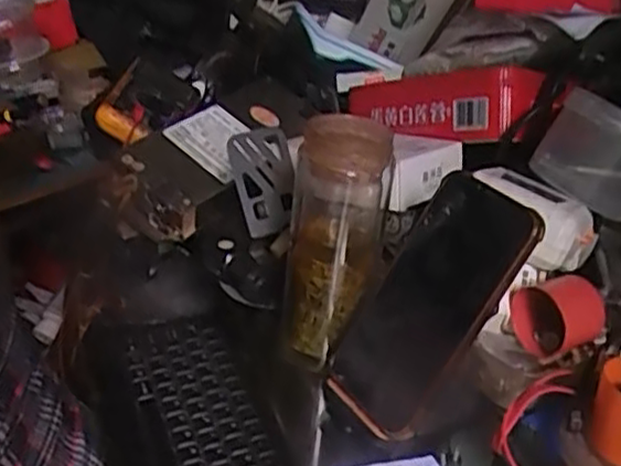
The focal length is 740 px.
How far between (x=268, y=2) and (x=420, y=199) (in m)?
0.38

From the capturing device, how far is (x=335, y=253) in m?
0.50

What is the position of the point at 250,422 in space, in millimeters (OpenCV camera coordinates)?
(-51, 161, 632)

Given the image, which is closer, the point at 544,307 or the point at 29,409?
the point at 29,409

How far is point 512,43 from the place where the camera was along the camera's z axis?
0.66m

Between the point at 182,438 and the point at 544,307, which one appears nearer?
the point at 544,307

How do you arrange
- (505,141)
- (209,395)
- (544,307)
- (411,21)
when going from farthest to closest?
(411,21) → (209,395) → (505,141) → (544,307)

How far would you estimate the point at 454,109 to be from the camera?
2.098 ft

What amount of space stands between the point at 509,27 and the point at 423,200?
17.0cm

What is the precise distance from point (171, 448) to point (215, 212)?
0.809 feet

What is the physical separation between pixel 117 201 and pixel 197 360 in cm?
16.8

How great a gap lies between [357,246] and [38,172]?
41.4 centimetres

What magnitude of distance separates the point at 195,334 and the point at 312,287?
260 mm

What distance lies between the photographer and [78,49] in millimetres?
959

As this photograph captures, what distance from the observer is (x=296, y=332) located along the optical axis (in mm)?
535

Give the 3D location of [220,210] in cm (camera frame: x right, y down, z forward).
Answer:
(-9.2, -2.3, 75.6)

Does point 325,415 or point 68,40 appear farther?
point 68,40

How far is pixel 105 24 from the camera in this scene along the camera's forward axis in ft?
3.22

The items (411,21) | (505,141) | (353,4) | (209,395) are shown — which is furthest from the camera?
(353,4)

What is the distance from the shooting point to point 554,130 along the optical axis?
1.892 feet

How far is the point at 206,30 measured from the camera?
997mm

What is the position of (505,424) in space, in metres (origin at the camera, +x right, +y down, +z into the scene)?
(0.119, 0.117, 0.448)

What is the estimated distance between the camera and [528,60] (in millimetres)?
685
